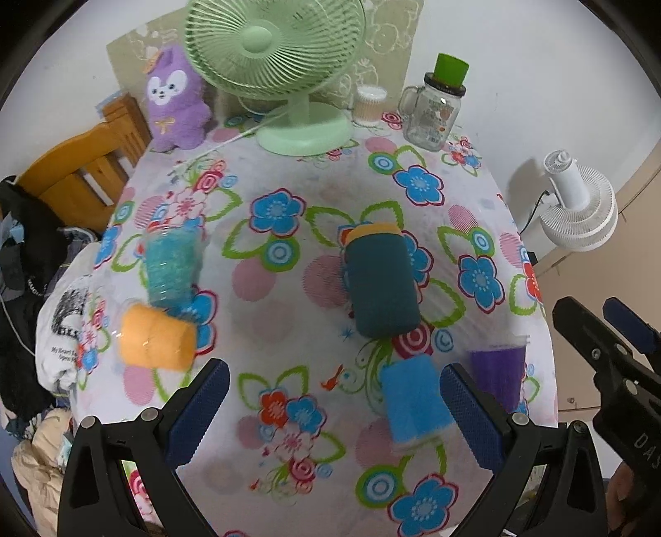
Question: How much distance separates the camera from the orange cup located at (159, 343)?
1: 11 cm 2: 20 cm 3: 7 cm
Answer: 2

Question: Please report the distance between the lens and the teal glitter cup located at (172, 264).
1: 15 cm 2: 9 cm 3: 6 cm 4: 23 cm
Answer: 4

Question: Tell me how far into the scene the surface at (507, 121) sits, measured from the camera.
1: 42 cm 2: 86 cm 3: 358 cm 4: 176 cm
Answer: 1

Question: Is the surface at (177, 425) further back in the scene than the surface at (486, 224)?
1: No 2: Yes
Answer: 1

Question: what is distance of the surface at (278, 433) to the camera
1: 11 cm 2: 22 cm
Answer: 2

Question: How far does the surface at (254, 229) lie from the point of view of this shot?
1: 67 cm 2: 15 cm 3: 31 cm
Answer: 3

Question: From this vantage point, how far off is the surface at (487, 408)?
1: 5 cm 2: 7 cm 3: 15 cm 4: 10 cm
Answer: 2

